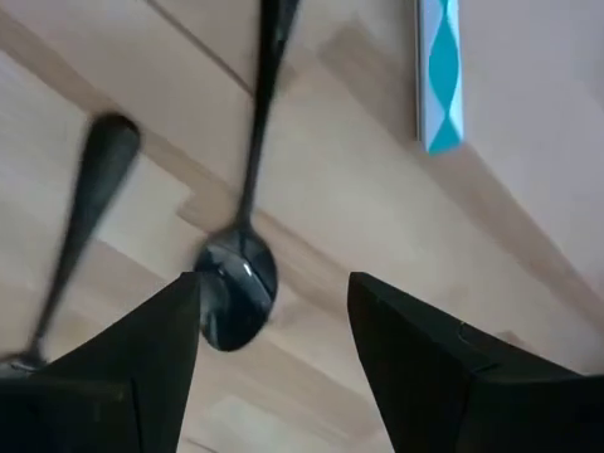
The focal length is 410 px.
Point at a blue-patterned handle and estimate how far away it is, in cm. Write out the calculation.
Position in the image: (439, 33)
Edge pixels: (420, 77), (461, 76)
Span in the image = √((461 − 420)² + (77 − 76)²) = 41 px
Actual span ≈ 1.3 cm
Distance from the camera = focal length × actual span ÷ span in the image = 410 × 1.3 ÷ 41 = 13.0 cm
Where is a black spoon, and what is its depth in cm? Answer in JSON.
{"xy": [235, 258], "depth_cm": 17.7}
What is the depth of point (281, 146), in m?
0.162
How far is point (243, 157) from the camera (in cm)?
16.4
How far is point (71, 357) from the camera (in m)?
0.063
